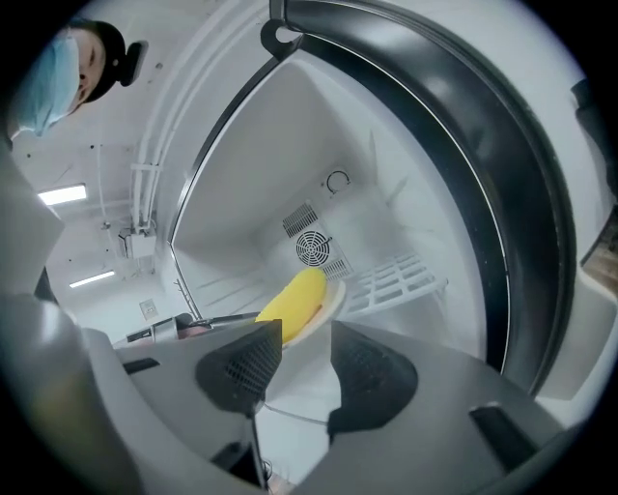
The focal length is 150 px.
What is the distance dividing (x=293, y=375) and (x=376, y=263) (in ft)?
1.06

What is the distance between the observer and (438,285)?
0.310ft

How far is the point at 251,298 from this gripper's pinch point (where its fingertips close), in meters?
0.28

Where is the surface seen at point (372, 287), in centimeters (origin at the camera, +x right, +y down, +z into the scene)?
(8.6, 4.9, 17.2)

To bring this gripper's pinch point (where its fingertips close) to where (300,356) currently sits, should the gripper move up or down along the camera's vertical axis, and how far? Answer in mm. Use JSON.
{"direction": "down", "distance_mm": 227}

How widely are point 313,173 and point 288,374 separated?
1.515 feet

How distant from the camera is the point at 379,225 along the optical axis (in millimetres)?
260

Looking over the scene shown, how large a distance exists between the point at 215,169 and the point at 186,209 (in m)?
0.09

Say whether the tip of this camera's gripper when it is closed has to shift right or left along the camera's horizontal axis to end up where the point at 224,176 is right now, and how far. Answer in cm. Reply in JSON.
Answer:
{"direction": "left", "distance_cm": 10.6}

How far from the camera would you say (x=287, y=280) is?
38.7cm

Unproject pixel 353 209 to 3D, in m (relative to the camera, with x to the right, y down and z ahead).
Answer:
(0.098, -0.078, 0.277)

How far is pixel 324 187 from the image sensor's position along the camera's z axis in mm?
292

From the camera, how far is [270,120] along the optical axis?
13.2cm

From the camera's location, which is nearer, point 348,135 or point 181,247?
point 348,135

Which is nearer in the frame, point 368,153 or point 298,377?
point 368,153

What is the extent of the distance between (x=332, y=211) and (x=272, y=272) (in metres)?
0.23

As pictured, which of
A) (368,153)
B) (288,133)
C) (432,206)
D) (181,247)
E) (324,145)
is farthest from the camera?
(181,247)

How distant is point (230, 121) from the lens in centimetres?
11.4

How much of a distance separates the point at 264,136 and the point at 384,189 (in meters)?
0.17

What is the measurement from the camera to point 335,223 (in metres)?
0.30

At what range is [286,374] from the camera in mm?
287

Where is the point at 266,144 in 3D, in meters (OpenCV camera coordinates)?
(-0.050, -0.136, 0.164)

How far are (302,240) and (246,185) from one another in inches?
6.75

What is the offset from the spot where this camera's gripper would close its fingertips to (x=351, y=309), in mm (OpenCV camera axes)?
(58, 14, 42)

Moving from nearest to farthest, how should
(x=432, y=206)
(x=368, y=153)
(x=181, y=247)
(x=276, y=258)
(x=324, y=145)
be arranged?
1. (x=432, y=206)
2. (x=368, y=153)
3. (x=324, y=145)
4. (x=181, y=247)
5. (x=276, y=258)

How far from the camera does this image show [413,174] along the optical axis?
0.07 metres

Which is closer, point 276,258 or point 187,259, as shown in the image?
point 187,259
